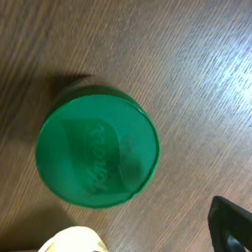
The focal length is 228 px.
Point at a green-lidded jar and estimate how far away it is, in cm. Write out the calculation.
Position in the image: (98, 145)
Opposite edges: (48, 117), (147, 181)
Apparent size = √((147 - 48)² + (181 - 117)²) = 118 px
Actual size ≈ 6.3 cm
Depth = focal length × actual size / apparent size = 228 × 6.3 / 118 = 12.2 cm
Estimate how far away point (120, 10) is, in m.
0.173
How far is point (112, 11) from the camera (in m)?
0.173
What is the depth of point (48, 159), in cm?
11.8
